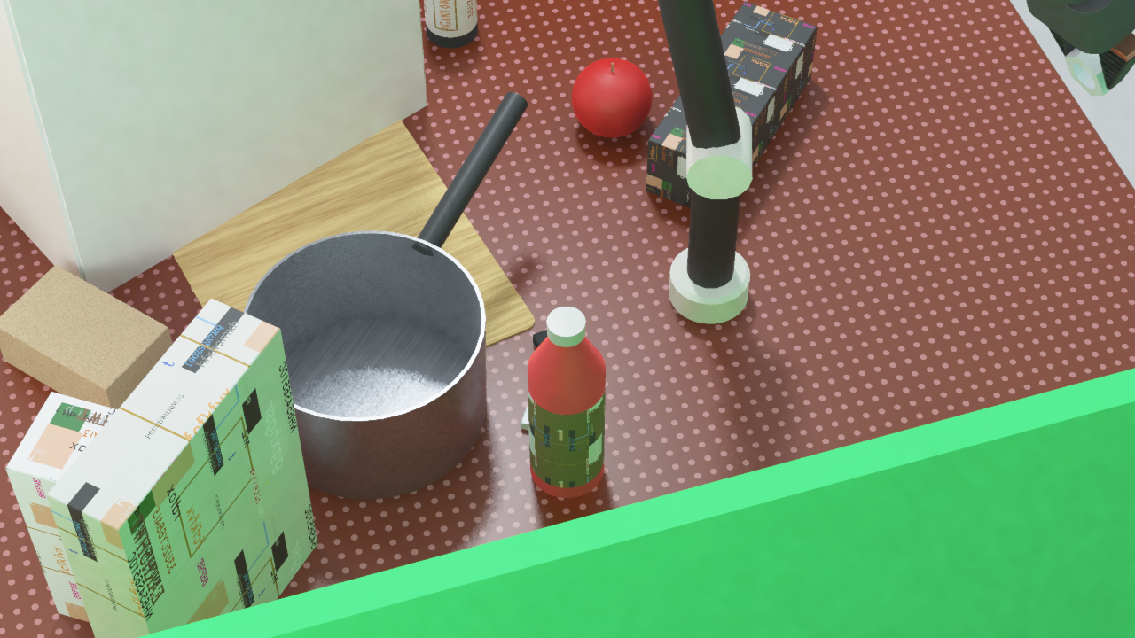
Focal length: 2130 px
Work out how far the box @ column 81, row 339 is from the pot @ column 387, row 344.
(A) 0.54 metres
(B) 0.26 metres
(C) 1.12 metres
Answer: (B)
i wonder if the bottle @ column 567, row 408 is wider than 0.04 metres
(A) No
(B) Yes
Answer: (B)
